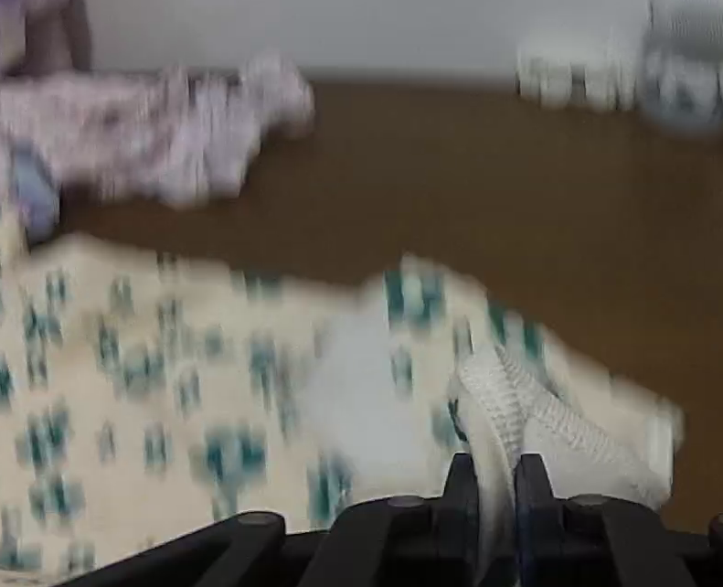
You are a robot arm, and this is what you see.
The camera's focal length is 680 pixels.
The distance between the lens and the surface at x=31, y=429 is 28 cm.
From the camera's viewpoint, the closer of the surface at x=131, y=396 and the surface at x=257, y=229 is the surface at x=131, y=396.
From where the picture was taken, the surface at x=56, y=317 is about 32 cm away.
